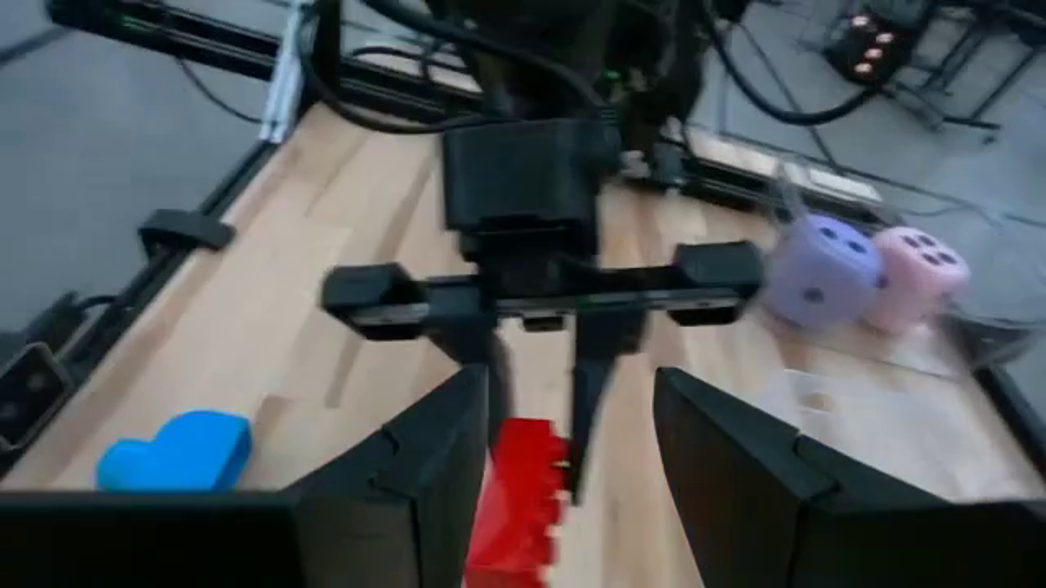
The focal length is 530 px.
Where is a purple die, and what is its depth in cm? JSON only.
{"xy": [826, 267], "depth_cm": 47.2}
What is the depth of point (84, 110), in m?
1.835
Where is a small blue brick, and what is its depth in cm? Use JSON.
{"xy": [193, 458], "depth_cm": 26.5}
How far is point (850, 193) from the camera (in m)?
0.735
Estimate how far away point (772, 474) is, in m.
0.064
